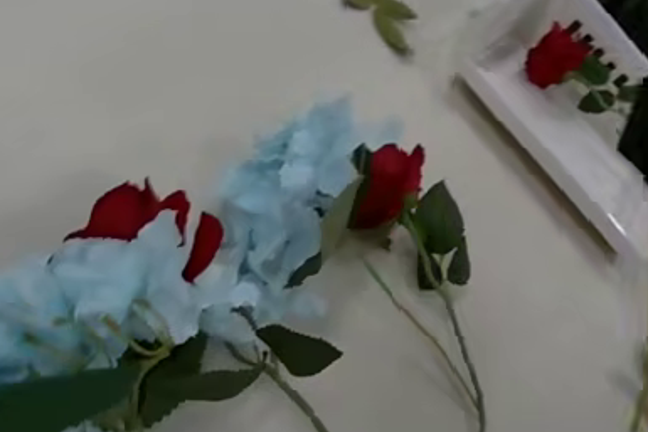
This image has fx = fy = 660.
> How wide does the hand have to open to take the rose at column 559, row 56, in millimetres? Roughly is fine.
79
